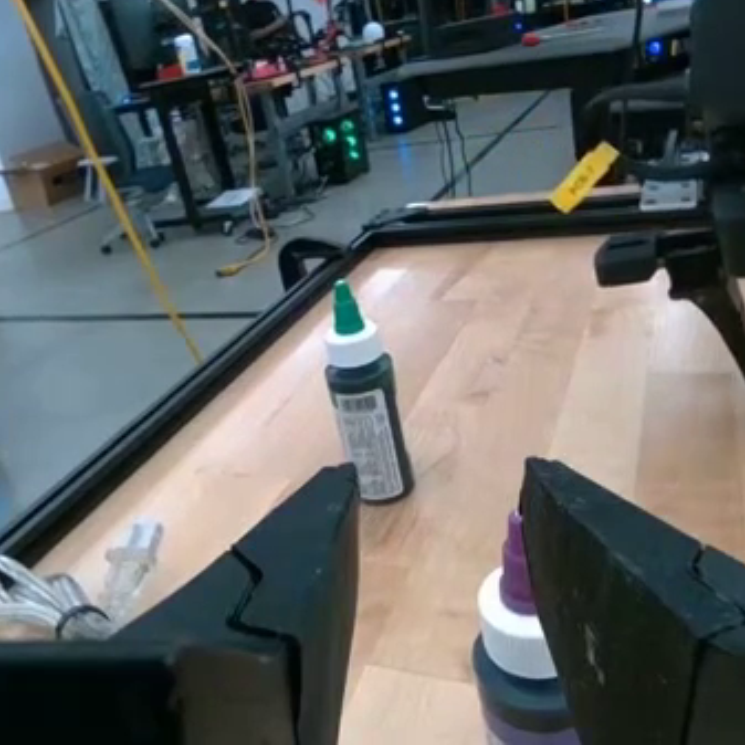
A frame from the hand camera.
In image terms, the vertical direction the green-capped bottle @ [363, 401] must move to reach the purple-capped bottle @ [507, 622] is down.
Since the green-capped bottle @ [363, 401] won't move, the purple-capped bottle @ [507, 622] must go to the left in the image to meet it.
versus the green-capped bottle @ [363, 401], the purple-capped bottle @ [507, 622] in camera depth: closer
